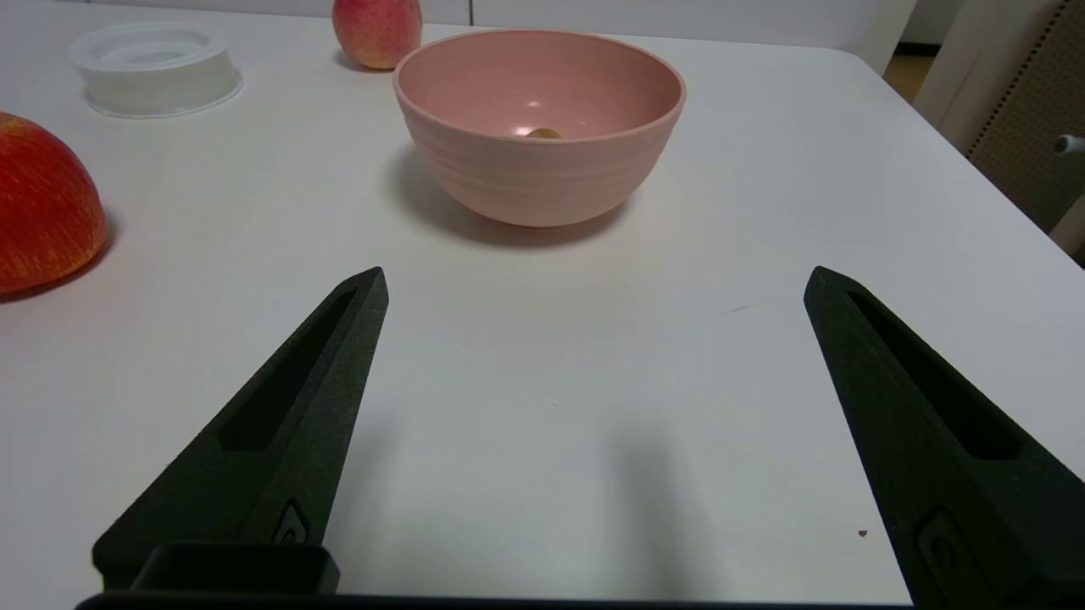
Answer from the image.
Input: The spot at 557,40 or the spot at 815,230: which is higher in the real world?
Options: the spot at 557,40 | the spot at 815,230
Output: the spot at 557,40
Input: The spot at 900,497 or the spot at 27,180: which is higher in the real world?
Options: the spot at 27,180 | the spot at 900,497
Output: the spot at 900,497
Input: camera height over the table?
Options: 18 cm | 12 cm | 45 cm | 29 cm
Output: 18 cm
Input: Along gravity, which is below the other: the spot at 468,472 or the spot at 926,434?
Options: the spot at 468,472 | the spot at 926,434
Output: the spot at 468,472
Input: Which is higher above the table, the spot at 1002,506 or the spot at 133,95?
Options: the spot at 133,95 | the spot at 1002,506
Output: the spot at 1002,506
